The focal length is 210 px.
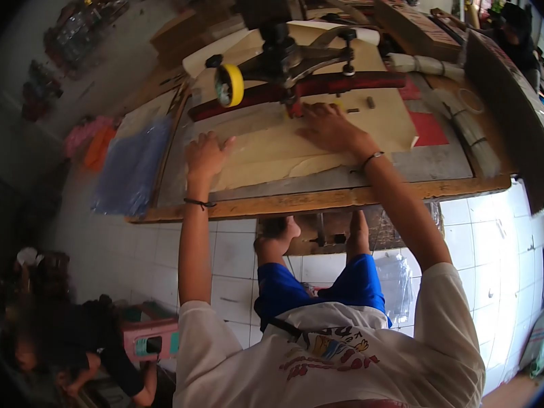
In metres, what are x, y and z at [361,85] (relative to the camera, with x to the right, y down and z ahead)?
(0.178, -0.239, 0.343)

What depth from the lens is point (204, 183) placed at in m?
0.38

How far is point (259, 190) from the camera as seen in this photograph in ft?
1.33

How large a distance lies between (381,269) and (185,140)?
111.0 centimetres

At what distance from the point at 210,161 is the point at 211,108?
0.12 meters

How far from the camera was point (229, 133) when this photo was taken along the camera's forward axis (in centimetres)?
46.8

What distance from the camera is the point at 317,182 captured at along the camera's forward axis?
0.38 metres

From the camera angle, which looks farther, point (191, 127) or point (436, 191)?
point (191, 127)

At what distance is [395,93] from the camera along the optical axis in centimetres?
38.7

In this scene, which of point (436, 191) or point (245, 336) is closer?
point (436, 191)

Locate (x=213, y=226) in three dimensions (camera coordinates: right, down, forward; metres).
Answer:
(-0.402, 0.157, 1.389)

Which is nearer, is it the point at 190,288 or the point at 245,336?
the point at 190,288

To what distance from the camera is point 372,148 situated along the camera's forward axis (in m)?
0.32

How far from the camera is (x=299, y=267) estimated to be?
3.792ft

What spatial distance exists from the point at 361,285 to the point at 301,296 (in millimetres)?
180

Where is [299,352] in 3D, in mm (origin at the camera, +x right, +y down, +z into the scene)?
(50, 276, 314)

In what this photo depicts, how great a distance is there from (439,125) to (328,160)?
0.29m

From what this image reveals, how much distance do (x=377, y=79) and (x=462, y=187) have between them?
28.4 cm

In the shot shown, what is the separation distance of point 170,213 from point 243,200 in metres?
0.19

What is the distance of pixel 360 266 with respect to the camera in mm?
599

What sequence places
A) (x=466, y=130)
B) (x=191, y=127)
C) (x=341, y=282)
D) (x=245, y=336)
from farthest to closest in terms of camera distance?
(x=245, y=336), (x=341, y=282), (x=191, y=127), (x=466, y=130)

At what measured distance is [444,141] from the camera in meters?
0.32

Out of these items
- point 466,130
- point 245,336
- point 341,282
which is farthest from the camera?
point 245,336
